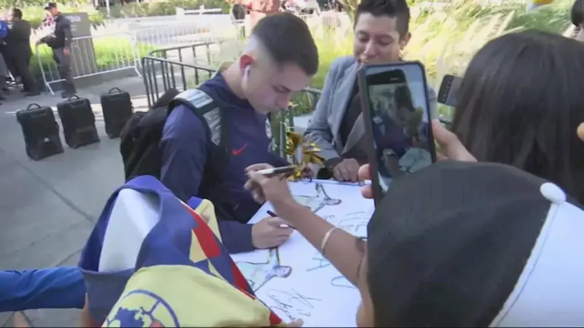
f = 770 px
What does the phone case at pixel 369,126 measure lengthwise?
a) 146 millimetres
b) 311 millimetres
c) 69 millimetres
a) 146 millimetres
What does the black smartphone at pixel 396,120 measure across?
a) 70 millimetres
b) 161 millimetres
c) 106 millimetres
a) 70 millimetres
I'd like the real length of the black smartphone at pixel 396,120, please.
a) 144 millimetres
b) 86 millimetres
a) 144 millimetres
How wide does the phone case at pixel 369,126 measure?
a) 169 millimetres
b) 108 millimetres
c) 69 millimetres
c) 69 millimetres
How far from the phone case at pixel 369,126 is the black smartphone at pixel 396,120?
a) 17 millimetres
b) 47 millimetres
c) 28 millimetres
b) 47 millimetres
